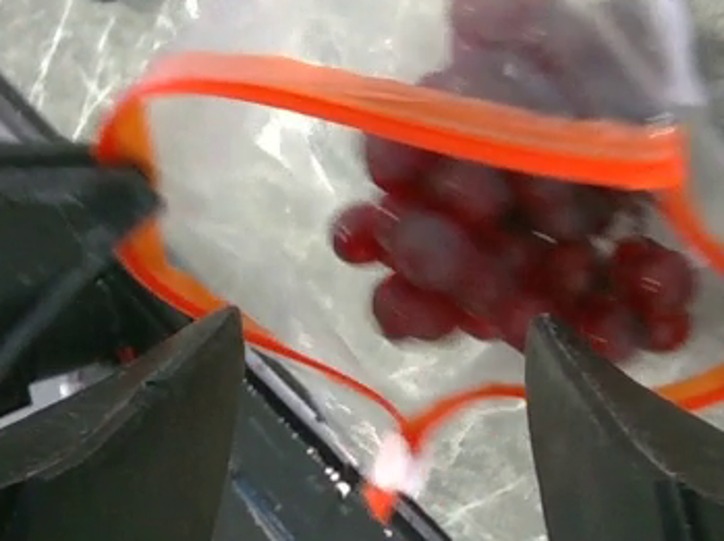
Determine whether the surface at (x=86, y=11) is positioned farther from the camera than the surface at (x=189, y=430).
A: Yes
B: No
A
Determine whether the surface at (x=372, y=117) is positioned farther from the camera than the surface at (x=370, y=396).
A: No
B: Yes
A
Determine whether the surface at (x=293, y=481) is positioned farther from the camera than the surface at (x=532, y=181).
A: Yes
B: No
A
The surface at (x=214, y=318) is how far from the camera?
A: 29.6 cm
B: 6.8 cm
C: 3.3 cm
D: 14.2 cm
D
